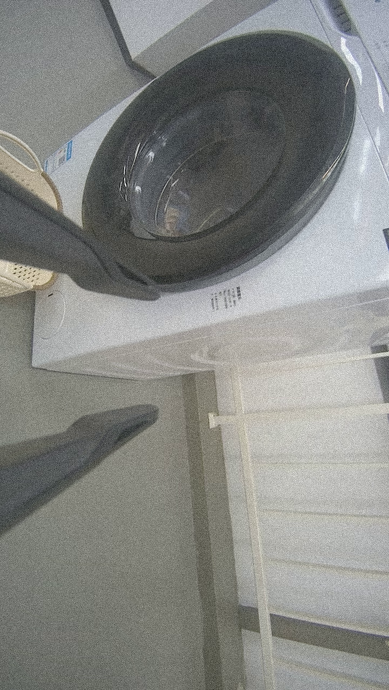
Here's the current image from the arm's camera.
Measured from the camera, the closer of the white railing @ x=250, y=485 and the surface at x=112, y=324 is the surface at x=112, y=324.
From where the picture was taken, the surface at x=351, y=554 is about 0.899 meters away.
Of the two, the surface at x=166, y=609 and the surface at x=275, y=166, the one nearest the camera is the surface at x=275, y=166.
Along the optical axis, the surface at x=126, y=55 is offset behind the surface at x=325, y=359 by 0.276 meters.
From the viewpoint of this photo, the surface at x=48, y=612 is 0.470 meters away.
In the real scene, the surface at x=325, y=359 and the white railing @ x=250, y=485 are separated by 0.589 meters, point to point.
